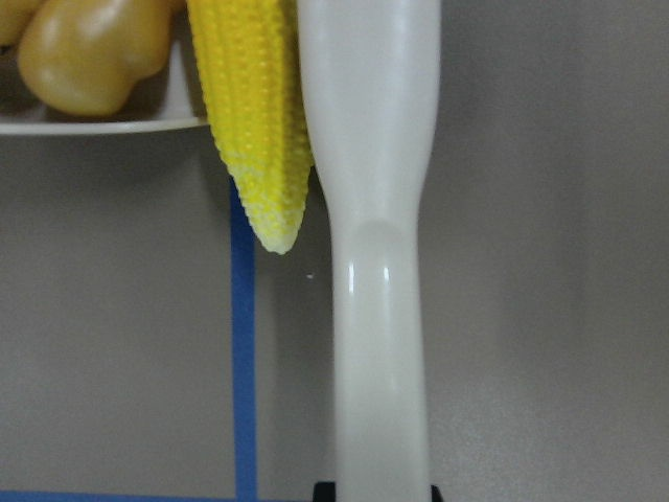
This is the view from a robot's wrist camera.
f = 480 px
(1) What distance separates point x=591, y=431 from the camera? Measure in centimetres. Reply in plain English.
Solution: About 21.4cm from the camera.
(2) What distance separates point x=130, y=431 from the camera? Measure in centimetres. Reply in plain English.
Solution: About 22.0cm from the camera.
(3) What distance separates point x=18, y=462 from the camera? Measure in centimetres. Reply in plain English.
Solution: About 22.4cm from the camera.
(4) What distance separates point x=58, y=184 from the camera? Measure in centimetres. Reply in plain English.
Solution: About 20.2cm from the camera.
